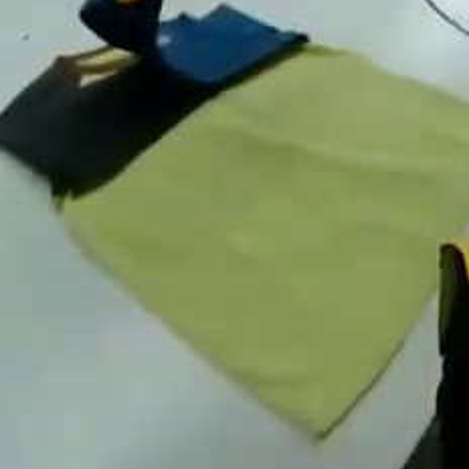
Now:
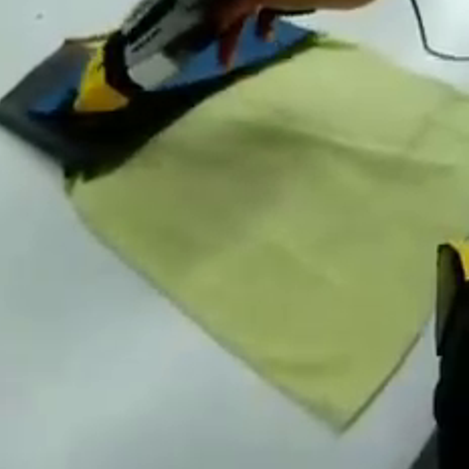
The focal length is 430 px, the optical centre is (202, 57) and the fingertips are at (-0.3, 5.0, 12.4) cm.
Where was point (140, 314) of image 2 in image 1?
[128, 331]
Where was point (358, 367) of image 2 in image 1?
[335, 379]
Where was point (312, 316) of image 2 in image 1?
[294, 327]
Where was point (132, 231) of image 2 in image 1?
[120, 247]
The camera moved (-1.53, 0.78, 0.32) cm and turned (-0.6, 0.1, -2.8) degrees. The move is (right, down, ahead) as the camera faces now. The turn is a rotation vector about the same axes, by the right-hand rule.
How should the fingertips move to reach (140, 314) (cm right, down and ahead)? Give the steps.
Match in image 1: (128, 331)
Lens distortion: too large to triangulate
Depth ≈ 21.3 cm
Right of the camera ≈ -3.6 cm
Down from the camera ≈ 14.7 cm
From the fingertips = (right, down, depth) − fingertips = (-3.6, 14.7, 21.3) − (-0.3, 5.0, 12.4) = (-3.3, 9.7, 8.9) cm
Would the fingertips close on that exact spot? no
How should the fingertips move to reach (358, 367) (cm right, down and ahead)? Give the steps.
Match in image 1: (335, 379)
Lens distortion: too large to triangulate
Depth ≈ 17.9 cm
Right of the camera ≈ 8.5 cm
Down from the camera ≈ 17.0 cm
From the fingertips = (right, down, depth) − fingertips = (8.5, 17.0, 17.9) − (-0.3, 5.0, 12.4) = (8.8, 12.0, 5.5) cm
Would the fingertips close on that exact spot? no
